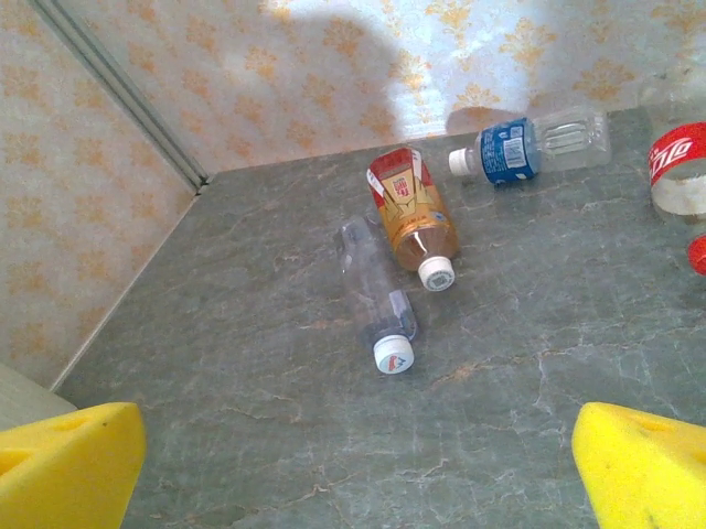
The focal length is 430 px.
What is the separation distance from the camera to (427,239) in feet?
1.318

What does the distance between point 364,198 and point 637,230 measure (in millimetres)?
313

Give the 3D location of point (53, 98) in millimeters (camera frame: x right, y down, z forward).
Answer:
(-471, -252, 662)

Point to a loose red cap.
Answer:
(698, 254)

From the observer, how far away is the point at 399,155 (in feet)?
1.591

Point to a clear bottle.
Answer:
[377, 298]

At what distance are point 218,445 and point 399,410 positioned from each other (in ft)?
0.603

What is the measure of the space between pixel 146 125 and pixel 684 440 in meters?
0.866

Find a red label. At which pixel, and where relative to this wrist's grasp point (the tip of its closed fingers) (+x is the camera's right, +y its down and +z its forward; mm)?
(409, 209), offset (50, -85, 326)

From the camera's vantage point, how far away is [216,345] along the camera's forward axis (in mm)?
506

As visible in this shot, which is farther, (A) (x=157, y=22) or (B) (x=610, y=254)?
(A) (x=157, y=22)

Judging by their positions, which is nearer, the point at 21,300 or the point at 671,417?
the point at 671,417

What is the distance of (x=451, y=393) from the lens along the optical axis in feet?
1.154

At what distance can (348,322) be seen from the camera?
1.464 feet

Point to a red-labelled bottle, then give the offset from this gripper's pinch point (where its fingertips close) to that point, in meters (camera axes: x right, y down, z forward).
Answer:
[678, 164], offset (0.252, -0.111, 0.242)

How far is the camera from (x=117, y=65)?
2.339 feet

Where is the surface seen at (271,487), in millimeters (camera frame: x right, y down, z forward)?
(-72, 192, 362)

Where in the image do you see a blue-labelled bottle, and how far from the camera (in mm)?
[530, 143], 431 mm

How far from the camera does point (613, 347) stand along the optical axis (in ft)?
1.060

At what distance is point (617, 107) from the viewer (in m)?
0.490

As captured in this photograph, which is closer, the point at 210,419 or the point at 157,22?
the point at 210,419

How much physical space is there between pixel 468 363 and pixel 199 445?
273 mm
